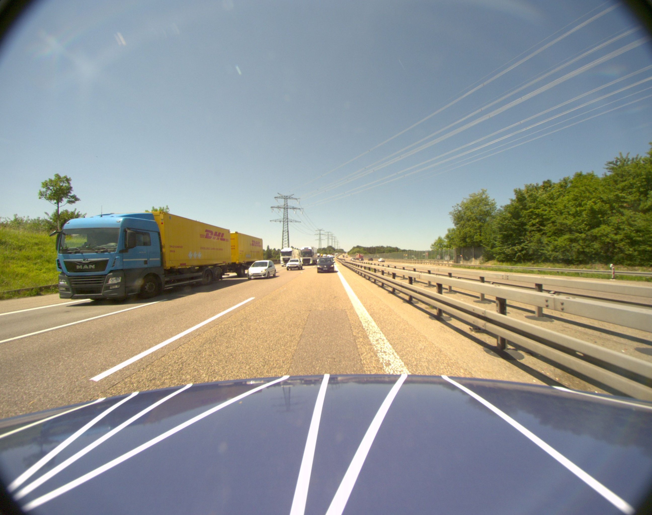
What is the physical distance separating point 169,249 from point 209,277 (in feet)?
13.7

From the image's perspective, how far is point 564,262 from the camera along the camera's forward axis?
27532 millimetres

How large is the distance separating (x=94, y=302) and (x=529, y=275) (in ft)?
106

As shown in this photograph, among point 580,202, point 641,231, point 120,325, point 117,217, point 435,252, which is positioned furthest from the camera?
point 435,252

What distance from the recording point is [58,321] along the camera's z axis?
690cm

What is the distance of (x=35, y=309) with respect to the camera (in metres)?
8.92

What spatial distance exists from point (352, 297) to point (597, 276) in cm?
2558

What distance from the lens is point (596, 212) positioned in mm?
24353

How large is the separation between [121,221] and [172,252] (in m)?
2.73

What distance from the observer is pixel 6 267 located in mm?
14300

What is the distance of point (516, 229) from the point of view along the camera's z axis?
32047 millimetres

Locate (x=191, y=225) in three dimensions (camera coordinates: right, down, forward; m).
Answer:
(-7.72, -1.95, 13.02)

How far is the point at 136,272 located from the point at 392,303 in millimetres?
10164

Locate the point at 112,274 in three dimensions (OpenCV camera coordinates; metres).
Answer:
(-8.01, 0.55, 8.52)

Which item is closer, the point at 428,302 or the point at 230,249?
the point at 428,302

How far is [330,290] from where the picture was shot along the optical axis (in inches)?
452

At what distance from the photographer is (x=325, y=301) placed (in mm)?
8746

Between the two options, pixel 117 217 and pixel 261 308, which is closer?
pixel 261 308

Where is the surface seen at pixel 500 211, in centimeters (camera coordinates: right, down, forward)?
(2584, -716, 3412)

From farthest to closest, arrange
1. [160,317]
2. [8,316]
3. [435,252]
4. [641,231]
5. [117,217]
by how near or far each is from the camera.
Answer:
[435,252], [641,231], [117,217], [8,316], [160,317]

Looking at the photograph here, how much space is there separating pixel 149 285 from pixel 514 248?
42.2 meters

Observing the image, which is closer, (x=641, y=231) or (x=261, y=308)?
(x=261, y=308)

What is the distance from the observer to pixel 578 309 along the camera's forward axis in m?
4.79
